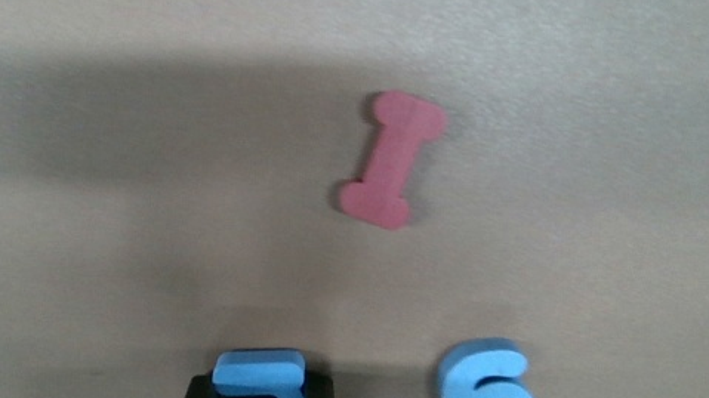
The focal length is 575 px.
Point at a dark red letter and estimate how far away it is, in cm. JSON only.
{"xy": [393, 157], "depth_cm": 13.6}
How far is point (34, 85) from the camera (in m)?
0.14
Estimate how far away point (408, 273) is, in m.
0.15
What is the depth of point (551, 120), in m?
0.14
